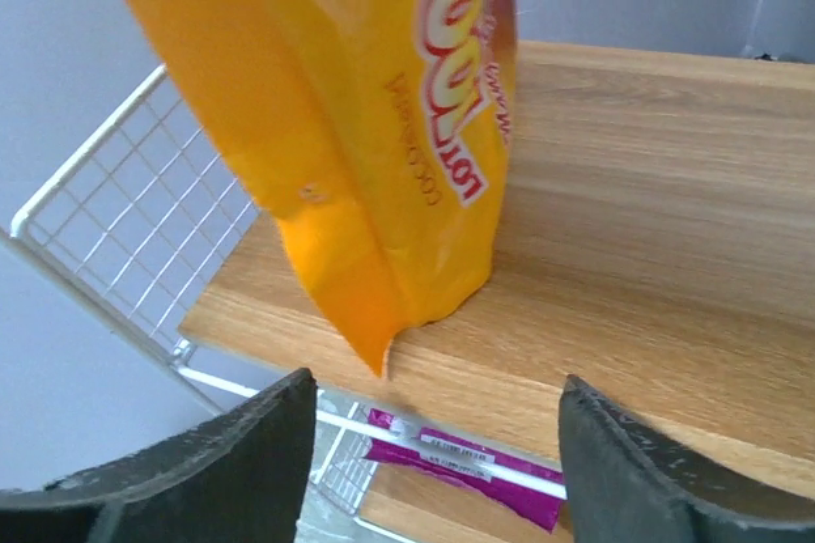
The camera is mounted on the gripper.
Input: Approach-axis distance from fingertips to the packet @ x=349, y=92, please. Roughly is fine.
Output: Close to 3 centimeters.
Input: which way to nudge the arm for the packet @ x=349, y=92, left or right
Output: The packet @ x=349, y=92? left.
